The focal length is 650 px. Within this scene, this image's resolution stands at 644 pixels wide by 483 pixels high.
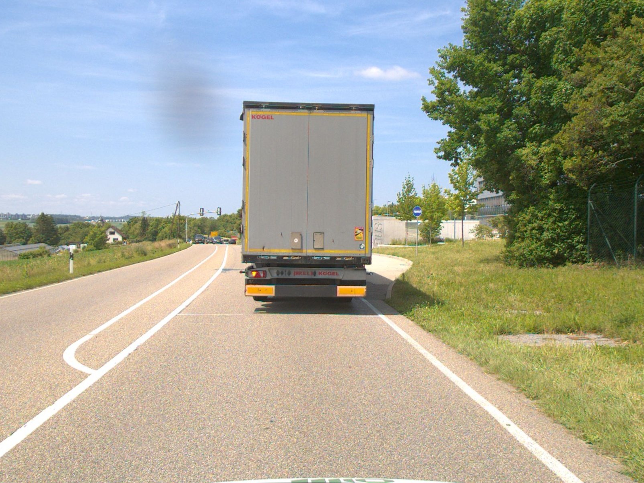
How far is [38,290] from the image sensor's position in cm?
1868

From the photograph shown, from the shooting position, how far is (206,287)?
60.5ft

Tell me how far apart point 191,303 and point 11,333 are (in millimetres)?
4547

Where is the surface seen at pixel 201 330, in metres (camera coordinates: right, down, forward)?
(-1.90, 1.34, 10.26)

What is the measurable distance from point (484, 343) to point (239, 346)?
3328 millimetres

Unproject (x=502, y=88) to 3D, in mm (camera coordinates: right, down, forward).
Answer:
(6400, -5174, 23173)

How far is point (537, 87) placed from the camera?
2123 cm

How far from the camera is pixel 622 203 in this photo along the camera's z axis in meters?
22.2

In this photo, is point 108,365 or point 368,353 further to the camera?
point 368,353

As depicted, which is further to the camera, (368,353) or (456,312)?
(456,312)

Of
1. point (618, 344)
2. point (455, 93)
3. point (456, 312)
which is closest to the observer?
point (618, 344)

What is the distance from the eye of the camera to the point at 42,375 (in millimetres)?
6977

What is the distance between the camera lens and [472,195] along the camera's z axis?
134ft

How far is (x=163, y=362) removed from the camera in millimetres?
7670

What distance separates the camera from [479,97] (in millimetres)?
23039

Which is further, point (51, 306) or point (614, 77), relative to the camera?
point (614, 77)

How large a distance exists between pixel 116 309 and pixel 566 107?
1304 cm

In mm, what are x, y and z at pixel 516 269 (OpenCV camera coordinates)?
(6556, 885, 22048)

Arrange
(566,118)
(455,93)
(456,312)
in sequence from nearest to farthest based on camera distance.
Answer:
(456,312) → (566,118) → (455,93)

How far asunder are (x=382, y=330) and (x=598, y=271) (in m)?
10.5

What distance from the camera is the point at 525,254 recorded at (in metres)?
22.6

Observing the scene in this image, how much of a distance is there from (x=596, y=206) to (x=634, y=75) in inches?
250

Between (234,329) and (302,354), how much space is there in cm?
214
